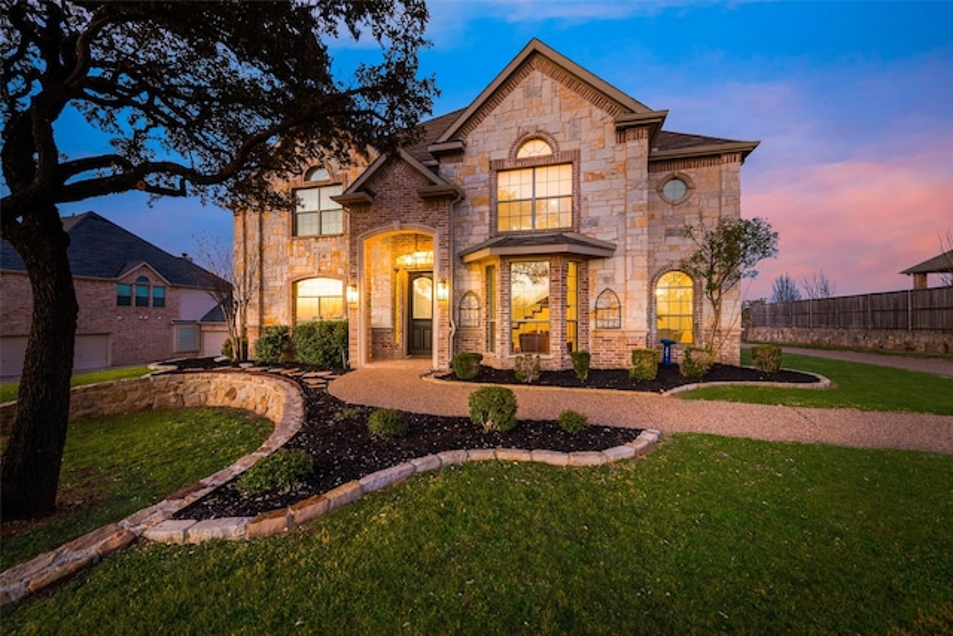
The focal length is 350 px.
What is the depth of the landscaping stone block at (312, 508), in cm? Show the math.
Edge pixels: (291, 517), (329, 502)
True size ≈ 34.8 cm
Size in the image = √((329 - 291)² + (517 - 502)²) = 41 px
Depth = focal length · true size / size in the image = 350 · 34.8 / 41 = 297.1 cm
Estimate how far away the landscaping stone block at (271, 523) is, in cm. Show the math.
Edge pixels: (245, 533), (292, 520)
True size ≈ 39.0 cm
Size in the image = √((292 - 245)² + (533 - 520)²) = 49 px
Depth = focal length · true size / size in the image = 350 · 39.0 / 49 = 278.6 cm
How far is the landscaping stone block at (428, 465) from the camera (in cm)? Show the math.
Edge pixels: (414, 466), (441, 460)
True size ≈ 31.0 cm
Size in the image = √((441 - 414)² + (466 - 460)²) = 28 px
Depth = focal length · true size / size in the image = 350 · 31.0 / 28 = 387.5 cm
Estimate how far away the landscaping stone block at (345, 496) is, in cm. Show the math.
Edge pixels: (328, 504), (362, 490)
True size ≈ 34.1 cm
Size in the image = √((362 - 328)² + (504 - 490)²) = 37 px
Depth = focal length · true size / size in the image = 350 · 34.1 / 37 = 322.6 cm
